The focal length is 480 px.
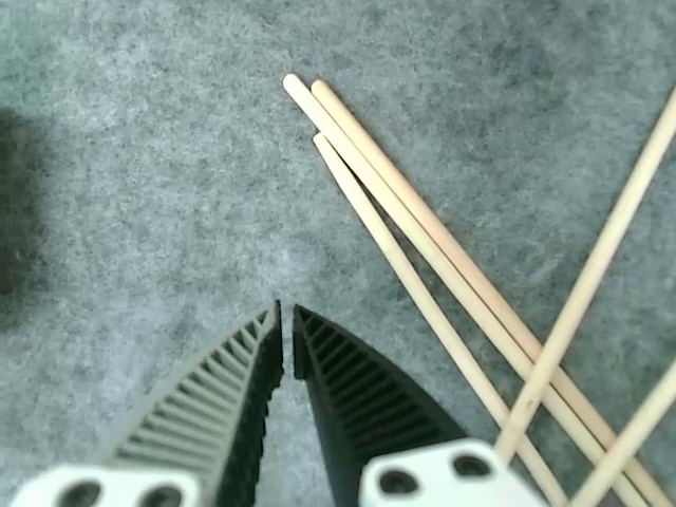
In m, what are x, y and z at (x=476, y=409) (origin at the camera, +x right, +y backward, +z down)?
(0.044, -0.153, 0.049)

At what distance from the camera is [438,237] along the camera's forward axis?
0.15 m

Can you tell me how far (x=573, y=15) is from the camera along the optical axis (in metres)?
0.15

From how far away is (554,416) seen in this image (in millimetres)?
150

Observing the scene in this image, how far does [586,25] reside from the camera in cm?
14.7

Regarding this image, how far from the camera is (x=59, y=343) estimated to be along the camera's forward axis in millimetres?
162

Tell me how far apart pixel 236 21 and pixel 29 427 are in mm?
154

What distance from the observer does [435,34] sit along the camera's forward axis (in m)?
0.15

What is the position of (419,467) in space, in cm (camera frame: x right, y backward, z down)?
(1.2, -7.1, 3.1)

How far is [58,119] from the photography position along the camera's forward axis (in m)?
0.16

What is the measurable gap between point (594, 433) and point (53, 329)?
17.9 cm

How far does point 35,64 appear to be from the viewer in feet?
0.53

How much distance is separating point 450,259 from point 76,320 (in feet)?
0.41

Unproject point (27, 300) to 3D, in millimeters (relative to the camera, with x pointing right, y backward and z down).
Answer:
(-106, -163, 15)

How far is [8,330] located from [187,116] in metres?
0.10

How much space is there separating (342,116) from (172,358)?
9.7cm

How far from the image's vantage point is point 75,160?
161 mm
